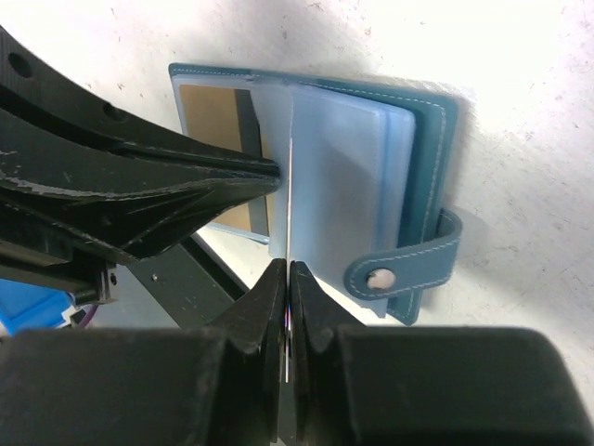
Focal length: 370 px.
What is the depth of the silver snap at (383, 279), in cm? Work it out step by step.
Physical span ≈ 1.1 cm
Endpoints: (367, 279), (395, 279)
Span in the image = 395 − 367 = 28 px
Distance from the camera = focal length × physical span ÷ span in the image = 370 × 1.1 ÷ 28 = 14.5 cm
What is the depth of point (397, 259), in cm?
13.2
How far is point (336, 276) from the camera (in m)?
0.187
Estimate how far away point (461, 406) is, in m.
0.029
